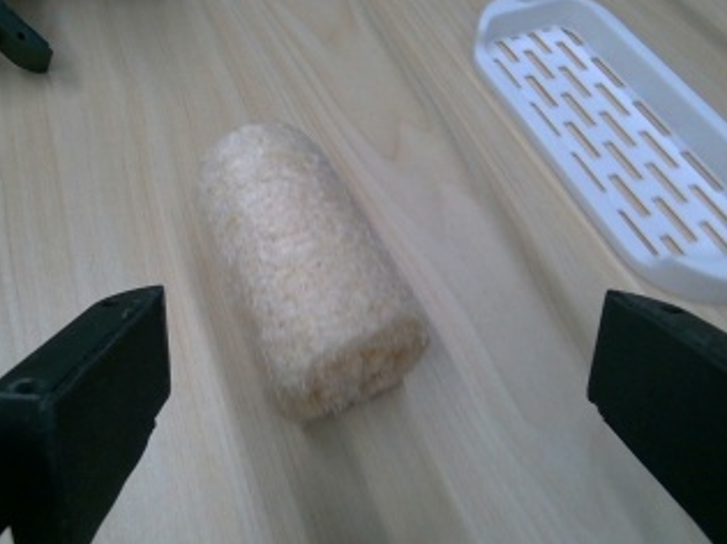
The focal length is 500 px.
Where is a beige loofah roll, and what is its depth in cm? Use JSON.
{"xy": [324, 289], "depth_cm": 12.5}
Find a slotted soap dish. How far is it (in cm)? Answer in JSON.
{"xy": [698, 213], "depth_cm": 19.3}
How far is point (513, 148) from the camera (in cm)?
21.1
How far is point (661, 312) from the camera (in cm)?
7.9
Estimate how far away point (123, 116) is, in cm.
22.2
